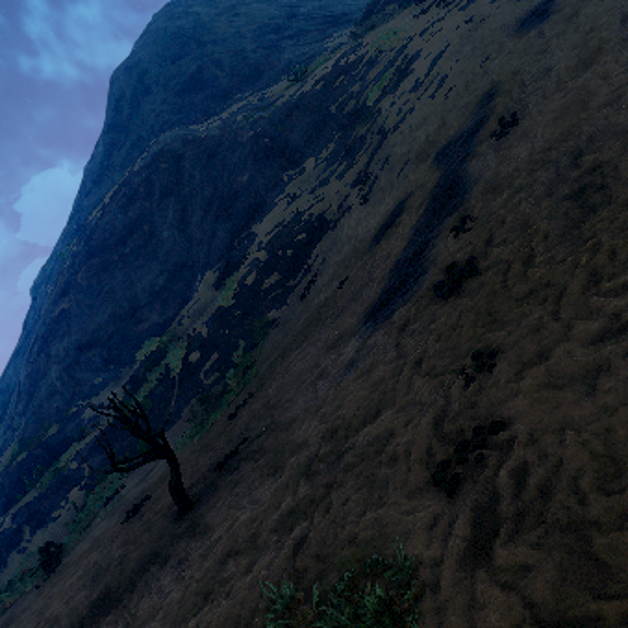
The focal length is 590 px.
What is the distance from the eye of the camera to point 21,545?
20.8 meters

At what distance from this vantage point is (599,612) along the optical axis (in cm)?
203

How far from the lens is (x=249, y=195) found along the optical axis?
22978 mm

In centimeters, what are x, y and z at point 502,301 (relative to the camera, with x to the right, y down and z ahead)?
(166, -13, 509)

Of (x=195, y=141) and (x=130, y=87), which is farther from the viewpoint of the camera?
(x=130, y=87)

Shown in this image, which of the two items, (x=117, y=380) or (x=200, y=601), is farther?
(x=117, y=380)

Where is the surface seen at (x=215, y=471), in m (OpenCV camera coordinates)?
(-1.42, 2.28, 9.16)

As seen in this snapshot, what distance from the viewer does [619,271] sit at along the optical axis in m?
3.79

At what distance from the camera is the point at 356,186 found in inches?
641

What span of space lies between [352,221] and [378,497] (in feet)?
37.8

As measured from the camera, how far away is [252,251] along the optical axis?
19.5 metres

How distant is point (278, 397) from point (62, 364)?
69.2ft

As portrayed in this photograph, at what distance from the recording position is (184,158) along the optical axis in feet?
90.9

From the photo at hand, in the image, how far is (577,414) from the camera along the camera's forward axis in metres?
2.98

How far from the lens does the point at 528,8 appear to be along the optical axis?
1278cm

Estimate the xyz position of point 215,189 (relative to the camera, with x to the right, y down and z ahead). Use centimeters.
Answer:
(-421, -547, 2573)

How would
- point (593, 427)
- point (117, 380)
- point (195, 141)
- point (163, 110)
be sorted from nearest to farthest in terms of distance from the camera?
point (593, 427) → point (117, 380) → point (195, 141) → point (163, 110)

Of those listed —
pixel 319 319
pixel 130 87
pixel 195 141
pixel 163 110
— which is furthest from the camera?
pixel 130 87

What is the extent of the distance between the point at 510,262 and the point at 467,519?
331 centimetres

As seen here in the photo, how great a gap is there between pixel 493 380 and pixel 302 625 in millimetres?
1879

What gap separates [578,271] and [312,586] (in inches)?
112

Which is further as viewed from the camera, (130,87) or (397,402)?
(130,87)

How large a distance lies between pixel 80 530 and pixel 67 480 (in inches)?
162
